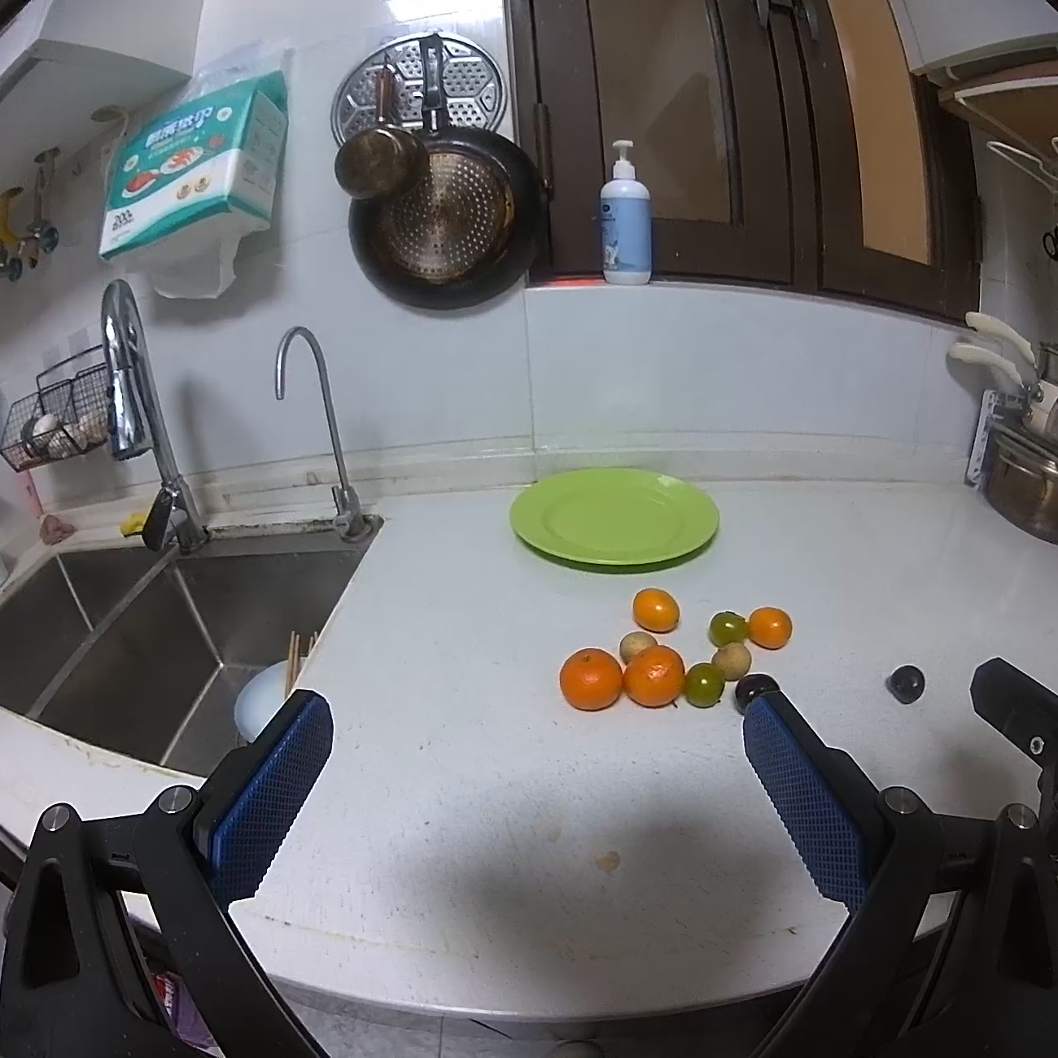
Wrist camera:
### If this photo were rotated 90 degrees clockwise, would the orange located at (x=591, y=674) end up below or above the dark round fruit located at (x=907, y=681)?
above

### Relative to the dark round fruit located at (x=907, y=681), is steering to the right a move toward or away from it?
toward

